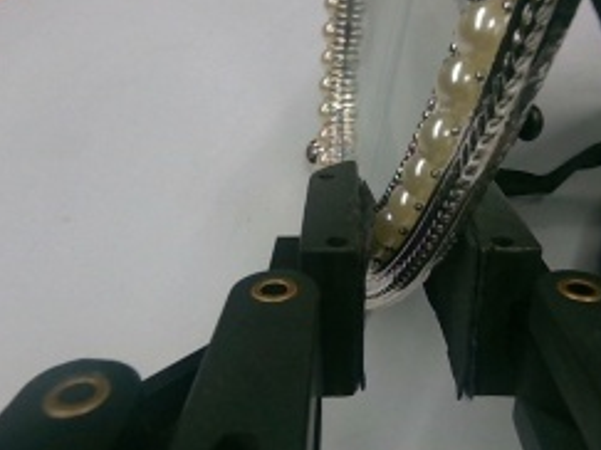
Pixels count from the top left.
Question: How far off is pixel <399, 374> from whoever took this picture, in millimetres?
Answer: I'd say 140 mm.

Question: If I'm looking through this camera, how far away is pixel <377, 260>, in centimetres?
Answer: I'd say 9.7 cm.

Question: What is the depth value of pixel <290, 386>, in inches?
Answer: Close to 2.4 in.

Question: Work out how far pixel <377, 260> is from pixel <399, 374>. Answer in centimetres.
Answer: About 5.5 cm, straight-line.

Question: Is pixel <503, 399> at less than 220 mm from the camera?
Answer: yes

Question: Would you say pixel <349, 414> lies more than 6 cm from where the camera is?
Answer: yes

